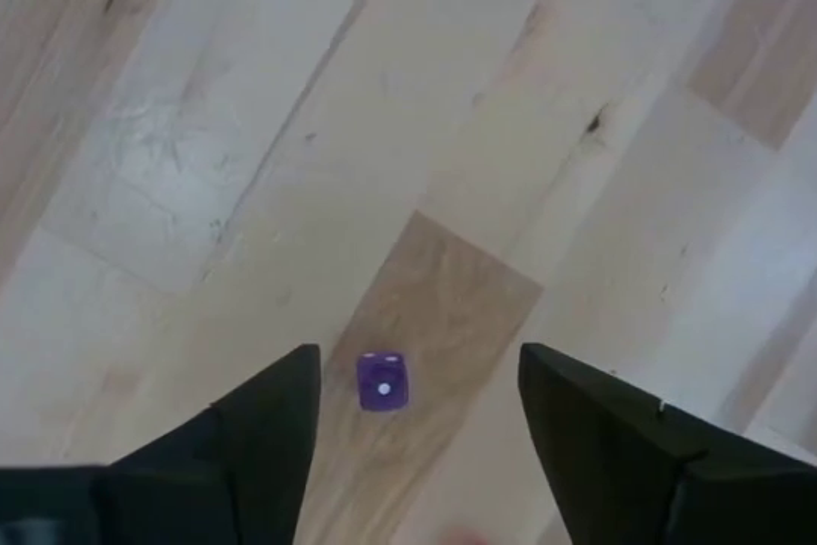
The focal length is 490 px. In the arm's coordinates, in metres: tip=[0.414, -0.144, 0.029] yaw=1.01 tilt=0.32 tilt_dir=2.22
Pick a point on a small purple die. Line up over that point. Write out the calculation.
Small purple die: pixel (383, 377)
Where the gripper would land: (402, 336)
Error right in the image ≈ -0.006 m
Error up in the image ≈ -0.009 m
Image right, in the arm's axes = (cos(yaw), sin(yaw)) = (cos(1.01), sin(1.01)) = (0.532, 0.847)
Image up, in the arm's axes = (-sin(yaw), cos(yaw)) = (-0.847, 0.532)
Move = error right × image right + error up × image up = -0.006 × (0.532, 0.847) + (-0.009) × (-0.847, 0.532) = (0.004, -0.010) m
New position = tip + move = (0.414, -0.144) + (0.004, -0.010) = (0.418, -0.154) m
Distance to move = √(0.004² + (-0.010)²) = 0.011 m
Lined up already (within 0.02 m)? 0.011 < 0.02, so yes
